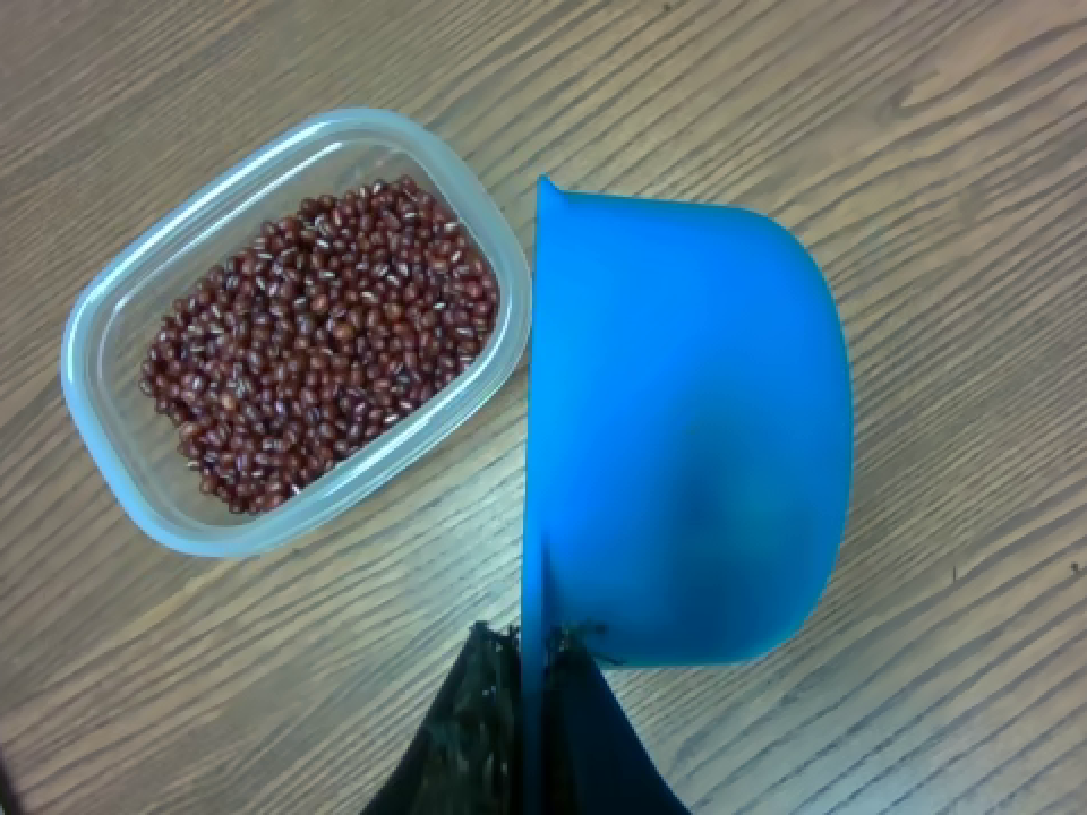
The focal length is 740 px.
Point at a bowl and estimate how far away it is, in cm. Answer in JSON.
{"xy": [356, 146], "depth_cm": 26.1}
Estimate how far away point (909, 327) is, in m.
0.29
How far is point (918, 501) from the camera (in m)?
0.29
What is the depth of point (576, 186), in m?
0.32
